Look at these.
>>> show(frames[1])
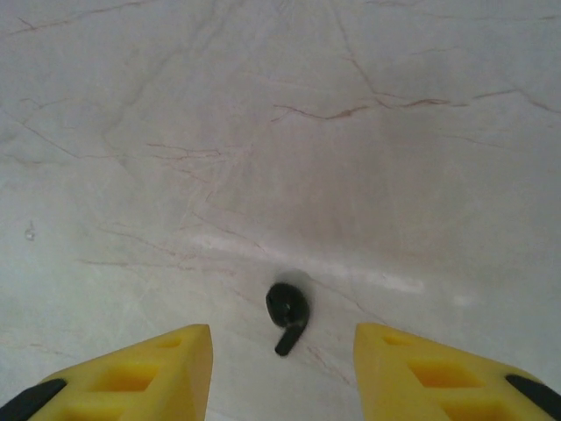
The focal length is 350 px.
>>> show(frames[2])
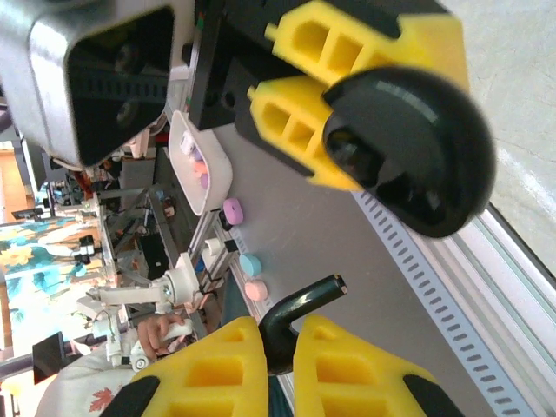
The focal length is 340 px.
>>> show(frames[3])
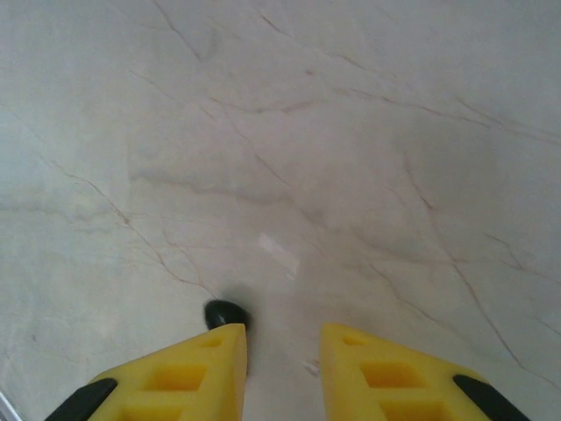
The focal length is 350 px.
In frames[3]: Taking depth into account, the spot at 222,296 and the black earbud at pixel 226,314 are one centimetre apart.
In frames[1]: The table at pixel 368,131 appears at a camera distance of eleven centimetres.
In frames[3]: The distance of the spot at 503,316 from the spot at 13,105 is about twenty centimetres.
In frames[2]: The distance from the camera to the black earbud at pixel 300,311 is nine centimetres.
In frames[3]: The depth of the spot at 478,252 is nine centimetres.
